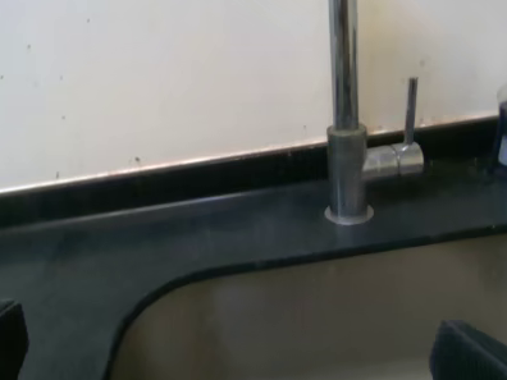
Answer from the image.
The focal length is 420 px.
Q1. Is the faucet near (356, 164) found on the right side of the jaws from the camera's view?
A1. Yes

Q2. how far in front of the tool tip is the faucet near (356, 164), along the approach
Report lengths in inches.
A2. 11.7

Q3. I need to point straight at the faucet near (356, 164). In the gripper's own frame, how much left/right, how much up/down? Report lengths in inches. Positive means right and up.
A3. [4.6, -3.8]

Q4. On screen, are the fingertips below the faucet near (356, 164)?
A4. Yes

